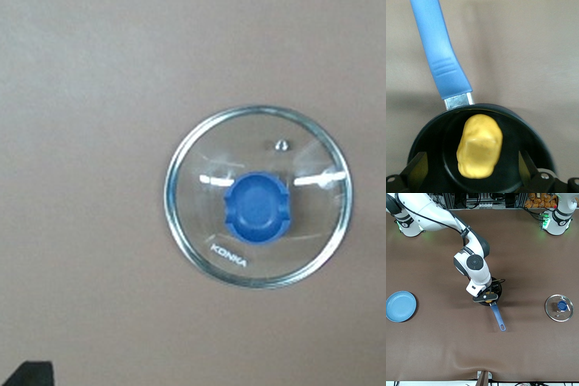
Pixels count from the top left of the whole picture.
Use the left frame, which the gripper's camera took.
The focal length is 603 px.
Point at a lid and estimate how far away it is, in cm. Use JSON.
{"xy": [261, 197], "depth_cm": 50.4}
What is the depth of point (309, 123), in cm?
55.2
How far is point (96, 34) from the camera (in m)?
0.54
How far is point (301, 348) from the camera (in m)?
0.58
